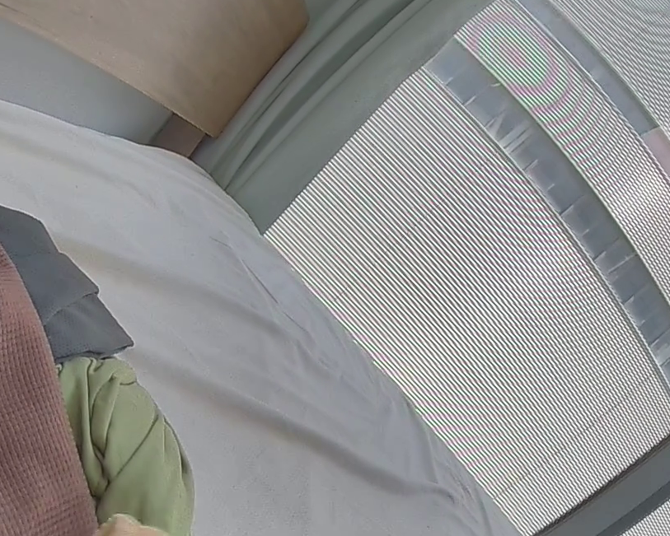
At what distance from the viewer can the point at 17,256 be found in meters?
0.197

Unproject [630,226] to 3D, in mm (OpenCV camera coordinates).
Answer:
(784, -155, 1054)

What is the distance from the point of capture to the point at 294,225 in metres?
1.126

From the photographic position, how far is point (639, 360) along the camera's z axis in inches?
41.55

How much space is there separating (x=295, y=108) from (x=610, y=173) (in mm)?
803

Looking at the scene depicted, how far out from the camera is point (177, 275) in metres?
0.467

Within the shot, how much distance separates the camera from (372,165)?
110.4 centimetres

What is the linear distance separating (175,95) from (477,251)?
0.777 m

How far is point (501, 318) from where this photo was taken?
108.8 centimetres

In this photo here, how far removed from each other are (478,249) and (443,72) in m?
0.456

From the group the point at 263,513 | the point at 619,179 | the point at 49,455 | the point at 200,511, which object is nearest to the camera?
the point at 49,455

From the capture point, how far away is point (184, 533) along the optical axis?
16.7 centimetres

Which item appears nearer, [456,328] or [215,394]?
[215,394]

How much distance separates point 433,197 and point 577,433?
2.553ft

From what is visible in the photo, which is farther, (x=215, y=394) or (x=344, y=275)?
(x=344, y=275)

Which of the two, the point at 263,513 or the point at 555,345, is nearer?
the point at 263,513

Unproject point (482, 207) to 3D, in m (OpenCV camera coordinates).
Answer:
(0.366, -0.163, 1.081)

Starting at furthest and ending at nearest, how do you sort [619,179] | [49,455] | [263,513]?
[619,179] > [263,513] > [49,455]

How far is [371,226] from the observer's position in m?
1.111

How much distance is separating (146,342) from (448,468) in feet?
2.380

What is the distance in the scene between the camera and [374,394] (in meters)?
0.777

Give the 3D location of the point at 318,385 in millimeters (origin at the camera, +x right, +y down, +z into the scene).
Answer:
(-22, 157, 561)

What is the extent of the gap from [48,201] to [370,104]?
0.814m
